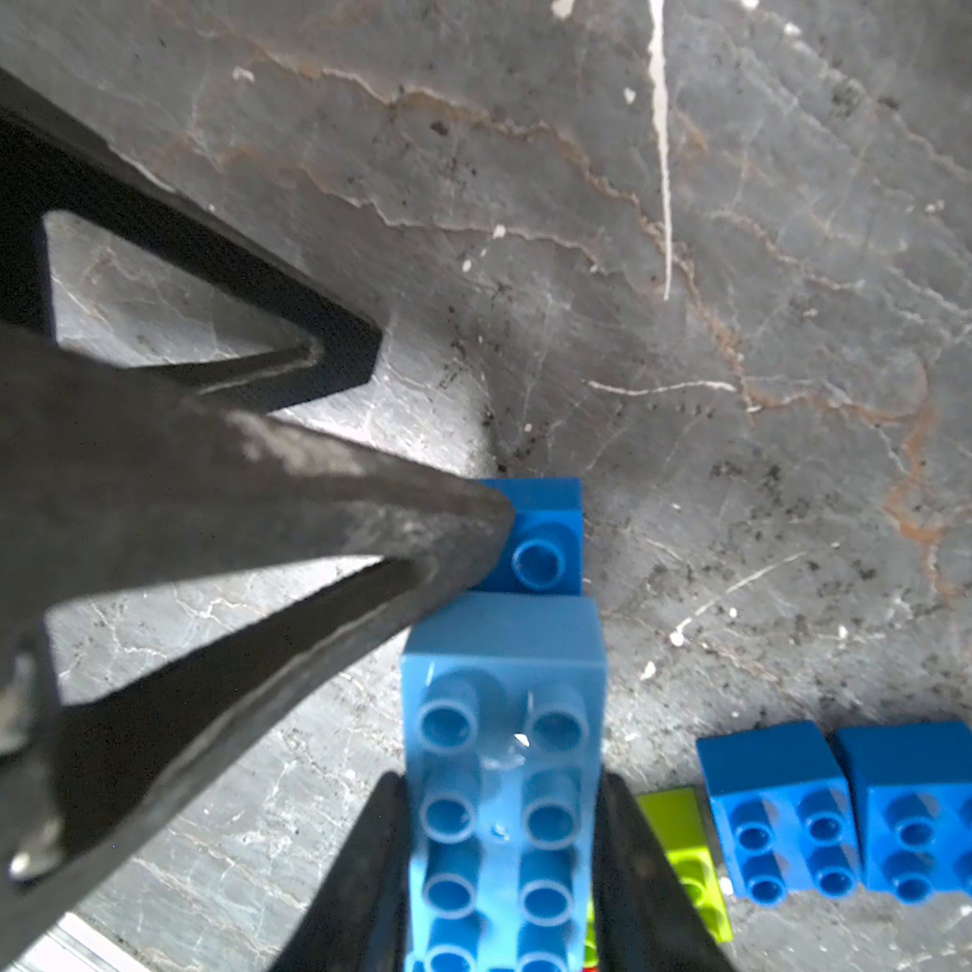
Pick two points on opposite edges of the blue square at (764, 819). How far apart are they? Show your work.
Physical size ≈ 3.2 cm
Opposite edges: (717, 828), (851, 804)
Apparent size = √((851 - 717)² + (828 - 804)²) = 136 px
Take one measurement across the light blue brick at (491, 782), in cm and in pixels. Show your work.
Physical size ≈ 3.1 cm
Opposite edges: (409, 782), (598, 782)
Apparent size = 598 - 409 = 189 px
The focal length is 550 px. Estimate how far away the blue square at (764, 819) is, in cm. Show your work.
Depth = focal length · physical size / apparent size = 550 · 3.2 / 136 = 12.9 cm
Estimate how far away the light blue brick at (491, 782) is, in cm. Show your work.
Depth = focal length · physical size / apparent size = 550 · 3.1 / 189 = 9.0 cm
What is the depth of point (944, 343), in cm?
11.4
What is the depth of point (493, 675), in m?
0.086
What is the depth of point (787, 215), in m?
0.111
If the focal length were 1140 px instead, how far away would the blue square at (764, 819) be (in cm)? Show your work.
Depth = focal length · physical size / apparent size = 1140 · 3.2 / 136 = 26.8 cm
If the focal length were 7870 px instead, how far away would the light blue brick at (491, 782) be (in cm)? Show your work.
Depth = focal length · physical size / apparent size = 7870 · 3.1 / 189 = 129.1 cm
